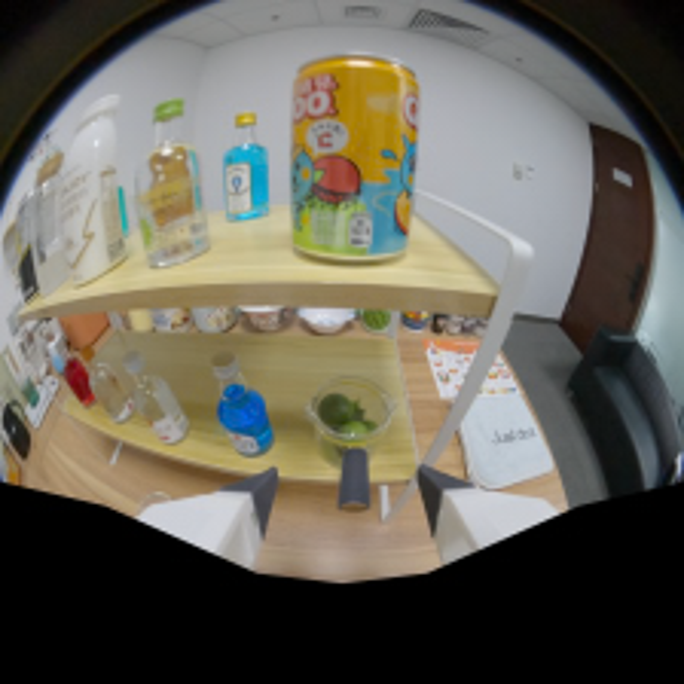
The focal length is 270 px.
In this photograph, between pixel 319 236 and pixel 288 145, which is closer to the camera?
pixel 319 236

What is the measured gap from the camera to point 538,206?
4.999 ft

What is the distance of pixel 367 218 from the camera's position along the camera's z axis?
9.1 cm

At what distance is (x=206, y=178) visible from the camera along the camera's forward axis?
1531 millimetres

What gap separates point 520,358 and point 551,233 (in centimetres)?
120.6

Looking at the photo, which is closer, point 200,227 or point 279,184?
point 200,227

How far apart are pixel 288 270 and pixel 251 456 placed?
175 millimetres

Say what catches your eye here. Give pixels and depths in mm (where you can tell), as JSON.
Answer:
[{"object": "clear green-capped bottle", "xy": [172, 190]}, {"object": "short dark grey stub", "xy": [355, 480], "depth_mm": 156}, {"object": "brown door", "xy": [612, 230]}, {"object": "small blue bottle", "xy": [245, 175], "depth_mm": 165}, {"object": "clear glass cup", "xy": [352, 413]}, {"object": "round blue bottle", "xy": [245, 419], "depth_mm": 182}]

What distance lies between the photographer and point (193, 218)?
0.108m

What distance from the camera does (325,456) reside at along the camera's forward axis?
20.6 centimetres

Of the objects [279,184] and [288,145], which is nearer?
[288,145]

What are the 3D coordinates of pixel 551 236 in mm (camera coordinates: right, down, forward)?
(1866, -960, 1663)

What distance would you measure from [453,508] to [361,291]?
8.7 cm

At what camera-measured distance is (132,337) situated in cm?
34.1

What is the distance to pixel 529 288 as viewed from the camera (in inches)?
78.75

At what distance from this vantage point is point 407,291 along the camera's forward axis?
95 millimetres

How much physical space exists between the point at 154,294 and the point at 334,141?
9.7 cm

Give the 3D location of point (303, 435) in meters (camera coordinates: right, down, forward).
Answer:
(-0.035, 0.084, 0.233)
